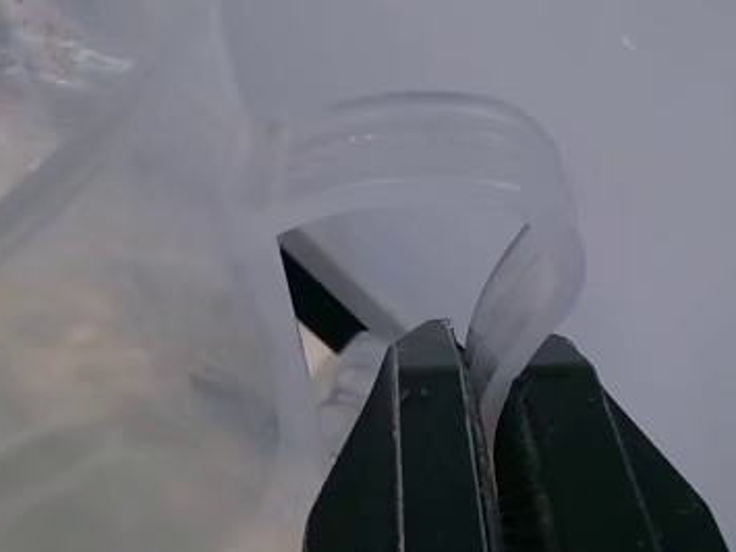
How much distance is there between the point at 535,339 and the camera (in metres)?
0.079

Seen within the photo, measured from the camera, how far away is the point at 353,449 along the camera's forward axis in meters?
0.072

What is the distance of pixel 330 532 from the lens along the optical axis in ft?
0.211

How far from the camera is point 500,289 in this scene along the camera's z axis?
0.282 feet

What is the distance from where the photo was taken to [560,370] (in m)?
0.077

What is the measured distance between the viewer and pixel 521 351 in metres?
0.079

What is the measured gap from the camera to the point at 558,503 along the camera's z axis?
6.3cm
